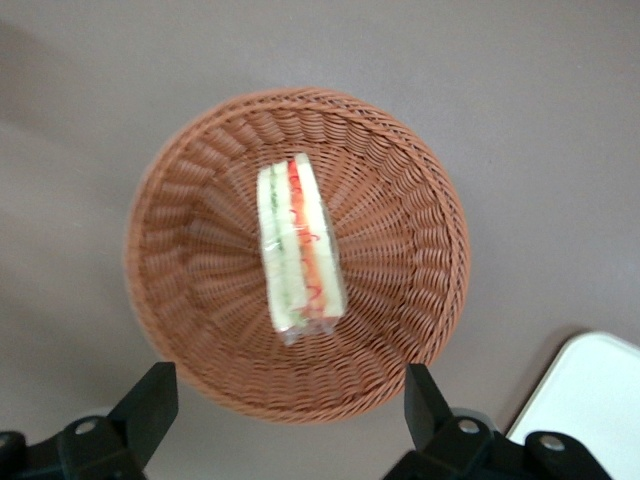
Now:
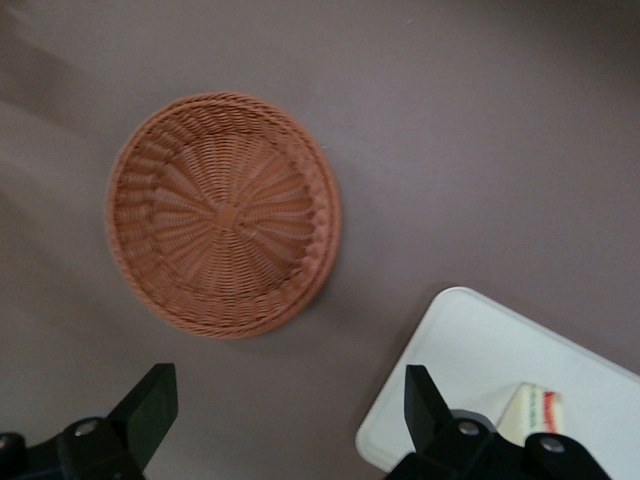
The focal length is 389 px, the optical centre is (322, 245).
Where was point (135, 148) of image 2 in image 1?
[166, 172]
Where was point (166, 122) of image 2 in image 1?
[212, 133]
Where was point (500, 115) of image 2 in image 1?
out of view
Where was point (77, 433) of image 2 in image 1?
on the gripper
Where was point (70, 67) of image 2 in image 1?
[42, 44]
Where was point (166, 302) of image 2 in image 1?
[218, 379]
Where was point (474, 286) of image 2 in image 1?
[613, 330]
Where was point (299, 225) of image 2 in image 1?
[396, 266]
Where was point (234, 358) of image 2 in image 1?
[305, 432]
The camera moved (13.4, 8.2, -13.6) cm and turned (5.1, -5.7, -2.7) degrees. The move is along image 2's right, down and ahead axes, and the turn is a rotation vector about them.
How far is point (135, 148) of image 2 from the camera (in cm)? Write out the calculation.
Match in image 1: (166, 172)
Lens distortion: small
Corrected for the turn = (166, 172) rotated by (-5.1, 5.7, 2.7) degrees = (214, 203)
Disparity in x = 214 − 135 = 79 px
Pixels from centre = 214 − 322 = -108 px
Depth = (focal length × move right − pixels from centre × move ahead) ÷ disparity = (389 × 13.4 − (-108) × (-13.6)) ÷ 79 = (5212.6 − 1468.8) ÷ 79 = 3743.8 ÷ 79 = 47.4 cm
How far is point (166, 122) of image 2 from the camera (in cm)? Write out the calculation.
Match in image 1: (212, 133)
Lens distortion: small
Corrected for the turn = (212, 133) rotated by (-5.1, 5.7, 2.7) degrees = (259, 168)
Disparity in x = 259 − 166 = 93 px
Pixels from centre = 259 − 322 = -63 px
Depth = (focal length × move right − pixels from centre × move ahead) ÷ disparity = (389 × 13.4 − (-63) × (-13.6)) ÷ 93 = (5212.6 − 856.8) ÷ 93 = 4355.8 ÷ 93 = 46.8 cm
